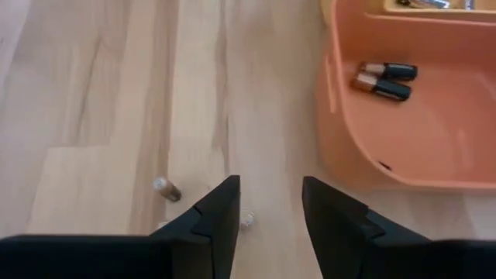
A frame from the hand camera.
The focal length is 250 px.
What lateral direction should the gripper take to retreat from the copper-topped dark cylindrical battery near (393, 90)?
Left.
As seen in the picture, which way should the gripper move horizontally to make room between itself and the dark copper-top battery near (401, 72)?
Left.
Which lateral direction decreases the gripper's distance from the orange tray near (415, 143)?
Right.
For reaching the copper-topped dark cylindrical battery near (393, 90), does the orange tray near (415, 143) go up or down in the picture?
Up.
